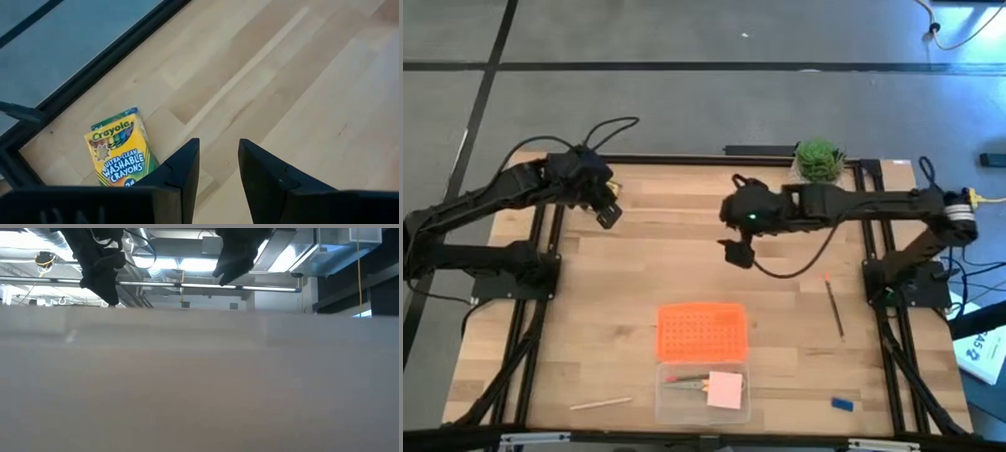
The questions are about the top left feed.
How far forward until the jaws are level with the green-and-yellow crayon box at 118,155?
0.121 m
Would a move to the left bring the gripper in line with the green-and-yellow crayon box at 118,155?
Yes
